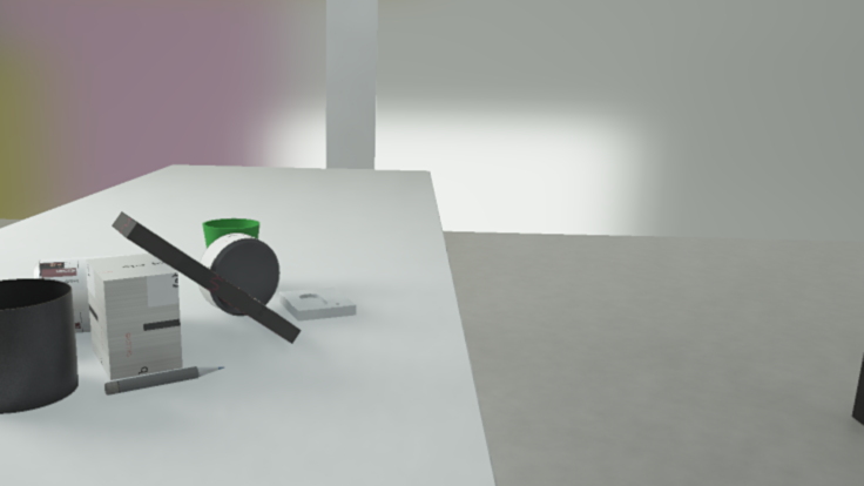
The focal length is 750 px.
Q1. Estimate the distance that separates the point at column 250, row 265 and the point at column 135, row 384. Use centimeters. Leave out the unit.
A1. 21.8

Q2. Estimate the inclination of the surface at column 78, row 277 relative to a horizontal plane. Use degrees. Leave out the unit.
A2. 47

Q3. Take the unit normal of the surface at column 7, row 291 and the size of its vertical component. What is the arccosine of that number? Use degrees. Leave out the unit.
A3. 90

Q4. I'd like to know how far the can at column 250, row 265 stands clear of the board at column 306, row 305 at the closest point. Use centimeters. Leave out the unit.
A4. 1.5

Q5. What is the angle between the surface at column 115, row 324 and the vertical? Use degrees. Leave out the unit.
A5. 0

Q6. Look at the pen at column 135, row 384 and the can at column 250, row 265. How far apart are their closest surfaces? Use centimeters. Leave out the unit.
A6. 14.1

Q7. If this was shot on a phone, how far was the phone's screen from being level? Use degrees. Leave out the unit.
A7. 78

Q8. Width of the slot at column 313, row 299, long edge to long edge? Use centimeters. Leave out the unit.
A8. 2.4

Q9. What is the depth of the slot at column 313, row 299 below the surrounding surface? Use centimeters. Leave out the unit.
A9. 0.5

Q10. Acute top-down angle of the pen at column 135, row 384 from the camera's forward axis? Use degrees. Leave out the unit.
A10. 54

